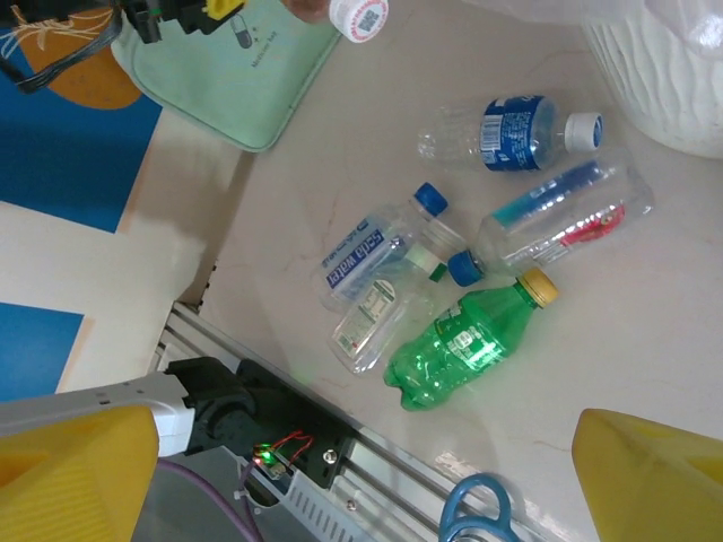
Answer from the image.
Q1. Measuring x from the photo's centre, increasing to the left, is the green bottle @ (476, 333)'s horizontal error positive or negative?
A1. negative

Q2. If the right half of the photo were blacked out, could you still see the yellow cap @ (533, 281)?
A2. no

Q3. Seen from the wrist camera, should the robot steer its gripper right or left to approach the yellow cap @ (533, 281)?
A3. right

